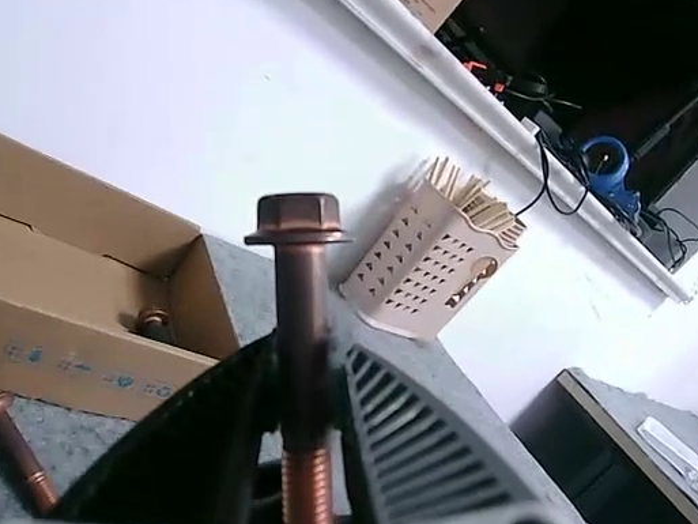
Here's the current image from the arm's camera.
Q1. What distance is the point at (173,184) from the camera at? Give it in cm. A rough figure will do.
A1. 53 centimeters.

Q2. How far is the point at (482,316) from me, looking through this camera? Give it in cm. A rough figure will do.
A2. 93 centimeters.

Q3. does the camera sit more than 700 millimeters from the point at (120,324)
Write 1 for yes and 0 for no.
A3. 0

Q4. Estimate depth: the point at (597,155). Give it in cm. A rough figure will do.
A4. 104 centimeters.

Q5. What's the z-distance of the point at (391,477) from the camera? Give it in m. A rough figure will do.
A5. 0.09 meters.

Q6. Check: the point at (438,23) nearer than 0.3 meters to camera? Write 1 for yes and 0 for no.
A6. 0

